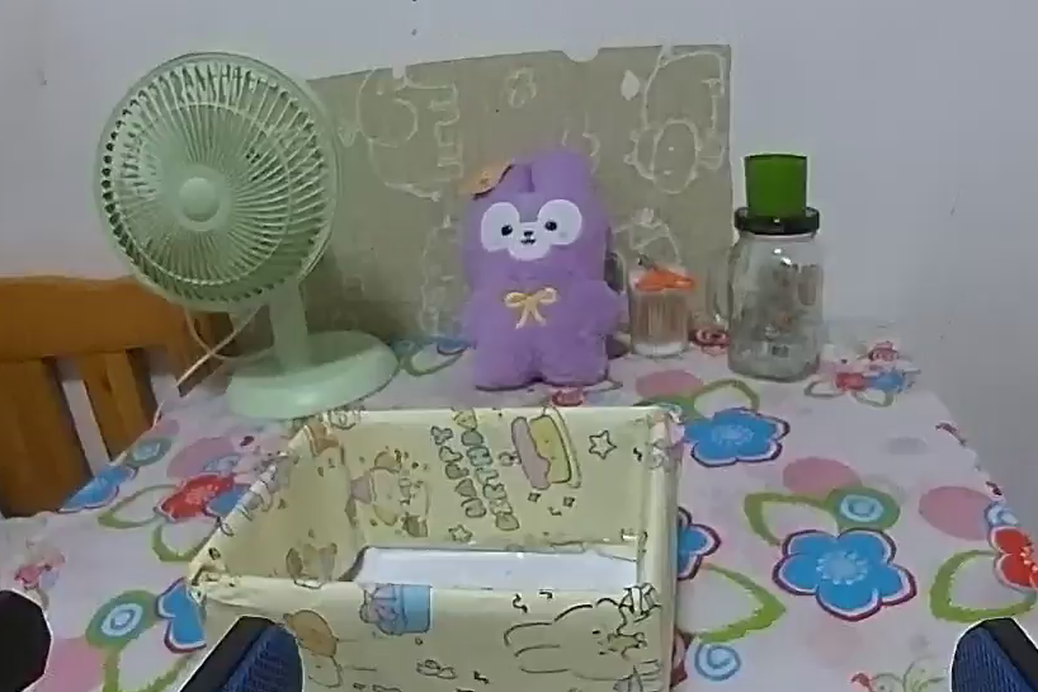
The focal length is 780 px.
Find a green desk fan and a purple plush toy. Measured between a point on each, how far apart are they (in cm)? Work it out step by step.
Green desk fan: pixel (213, 159), depth ≈ 51.4 cm
Purple plush toy: pixel (538, 232), depth ≈ 66.9 cm
Gap in the image plane ≈ 23.9 cm
Depth gap = 66.9 - 51.4 = 15.5 cm
Straight-line distance = sqrt(gap in the image plane^2 + depth gap^2) = sqrt(23.9^2 + 15.5^2) = 28.5 cm
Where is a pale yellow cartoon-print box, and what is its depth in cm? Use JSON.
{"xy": [538, 674], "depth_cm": 28.4}
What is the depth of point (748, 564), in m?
0.44
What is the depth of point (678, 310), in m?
0.71
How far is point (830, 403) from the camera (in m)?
0.62
